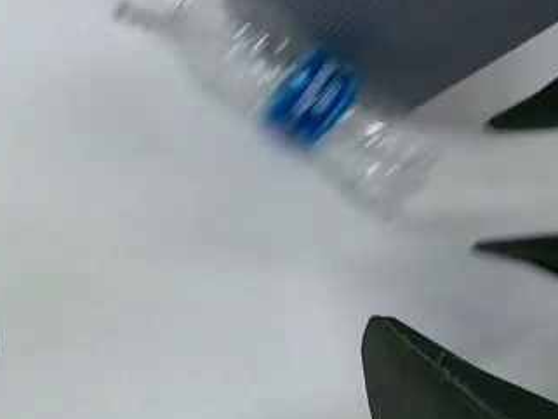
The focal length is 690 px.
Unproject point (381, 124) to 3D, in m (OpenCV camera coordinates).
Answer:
(0.082, -0.068, 0.572)

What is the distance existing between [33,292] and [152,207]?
0.10 m

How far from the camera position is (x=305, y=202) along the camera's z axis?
1.653 ft

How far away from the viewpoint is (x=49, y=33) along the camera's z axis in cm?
44.5

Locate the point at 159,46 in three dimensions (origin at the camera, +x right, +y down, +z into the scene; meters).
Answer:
(-0.086, -0.117, 0.490)

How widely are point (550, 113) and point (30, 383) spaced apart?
318 mm

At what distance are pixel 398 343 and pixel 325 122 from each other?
36.5 centimetres

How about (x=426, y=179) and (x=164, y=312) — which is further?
(x=426, y=179)

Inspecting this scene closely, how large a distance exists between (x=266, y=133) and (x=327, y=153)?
0.156 feet

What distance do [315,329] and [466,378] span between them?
36.2 cm

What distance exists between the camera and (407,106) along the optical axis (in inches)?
22.32

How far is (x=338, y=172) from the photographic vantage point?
1.730 feet

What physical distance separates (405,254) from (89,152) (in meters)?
0.25

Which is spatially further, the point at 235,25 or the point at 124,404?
the point at 235,25

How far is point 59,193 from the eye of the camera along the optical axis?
1.324ft

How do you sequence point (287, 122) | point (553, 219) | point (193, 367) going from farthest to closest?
point (553, 219), point (287, 122), point (193, 367)

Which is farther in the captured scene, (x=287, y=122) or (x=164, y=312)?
(x=287, y=122)

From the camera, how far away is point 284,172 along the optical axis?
0.50 m

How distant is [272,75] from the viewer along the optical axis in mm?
532

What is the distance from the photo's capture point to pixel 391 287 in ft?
1.69

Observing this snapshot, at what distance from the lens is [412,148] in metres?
0.59

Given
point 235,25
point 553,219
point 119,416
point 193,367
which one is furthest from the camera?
point 553,219

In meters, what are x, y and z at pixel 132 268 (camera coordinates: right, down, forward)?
(-0.089, 0.036, 0.410)
